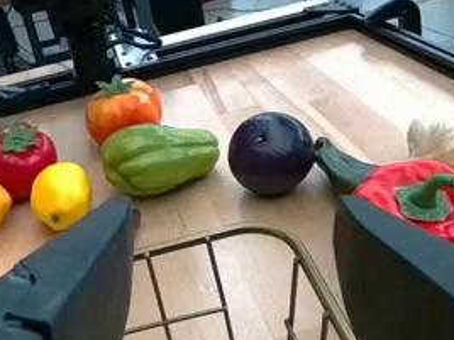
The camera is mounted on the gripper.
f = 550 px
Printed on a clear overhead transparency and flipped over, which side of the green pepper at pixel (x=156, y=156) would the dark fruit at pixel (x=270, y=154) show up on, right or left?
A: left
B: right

A

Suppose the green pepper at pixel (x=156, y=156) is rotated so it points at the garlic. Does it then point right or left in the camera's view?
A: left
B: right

B

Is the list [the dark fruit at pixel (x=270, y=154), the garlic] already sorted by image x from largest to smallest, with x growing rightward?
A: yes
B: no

B

